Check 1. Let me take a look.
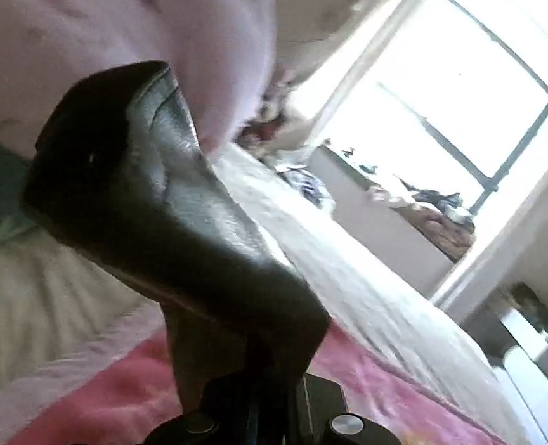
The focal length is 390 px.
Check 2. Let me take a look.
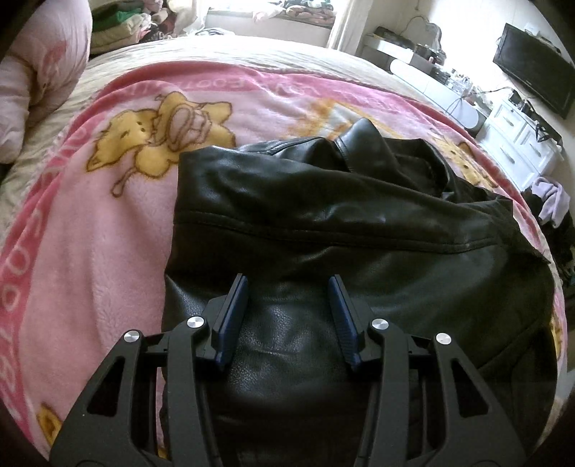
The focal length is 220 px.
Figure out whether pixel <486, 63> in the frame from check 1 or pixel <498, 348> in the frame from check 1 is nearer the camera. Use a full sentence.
From the camera's viewpoint, the closer of pixel <498, 348> in the frame from check 1 and pixel <486, 63> in the frame from check 1 is pixel <498, 348> in the frame from check 1.

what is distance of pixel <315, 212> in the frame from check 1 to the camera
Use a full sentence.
From the look of it, pixel <315, 212> in the frame from check 1 is 1.73 m from the camera.

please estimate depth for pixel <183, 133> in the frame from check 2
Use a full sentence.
The image puts pixel <183, 133> in the frame from check 2 at a depth of 0.21 m.

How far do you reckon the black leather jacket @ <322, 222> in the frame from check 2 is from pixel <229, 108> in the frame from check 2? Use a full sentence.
The 3D distance between the black leather jacket @ <322, 222> in the frame from check 2 and pixel <229, 108> in the frame from check 2 comes to 0.24 m.

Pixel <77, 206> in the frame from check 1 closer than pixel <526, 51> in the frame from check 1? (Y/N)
Y

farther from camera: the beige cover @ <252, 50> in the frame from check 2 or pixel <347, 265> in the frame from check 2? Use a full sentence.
Between pixel <347, 265> in the frame from check 2 and the beige cover @ <252, 50> in the frame from check 2, the one that lies farther from the camera is the beige cover @ <252, 50> in the frame from check 2.

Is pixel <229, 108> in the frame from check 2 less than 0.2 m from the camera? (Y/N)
N

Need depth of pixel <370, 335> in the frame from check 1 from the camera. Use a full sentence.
The range from the camera to pixel <370, 335> in the frame from check 1 is 0.91 m.

